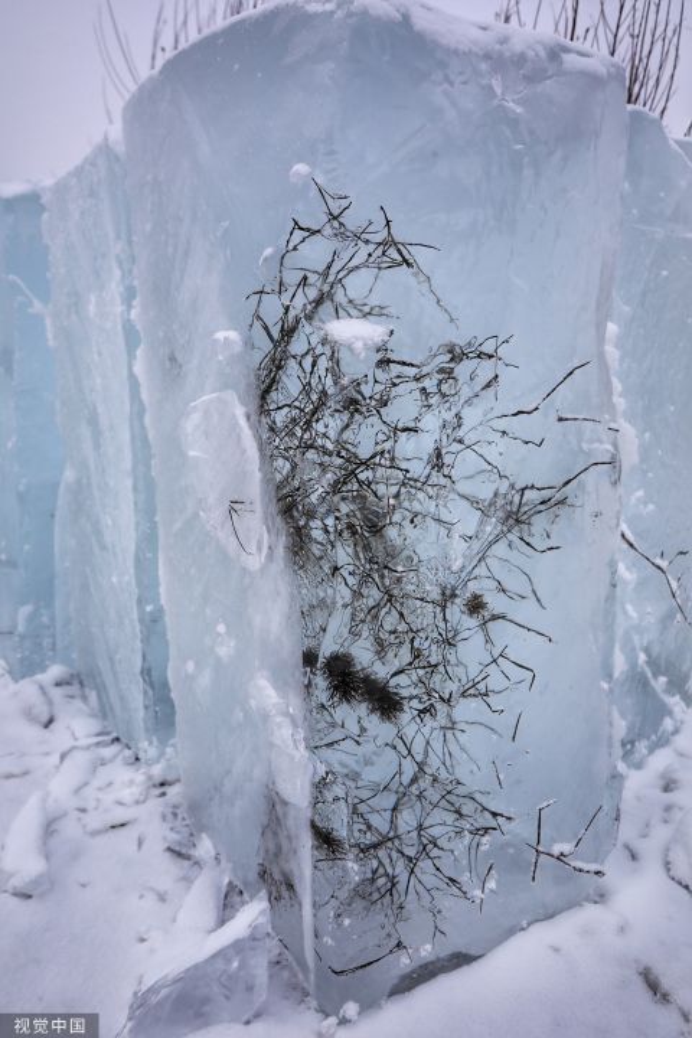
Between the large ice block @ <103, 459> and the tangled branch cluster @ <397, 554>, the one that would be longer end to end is the large ice block.
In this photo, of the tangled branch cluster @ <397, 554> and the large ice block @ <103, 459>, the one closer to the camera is the tangled branch cluster.
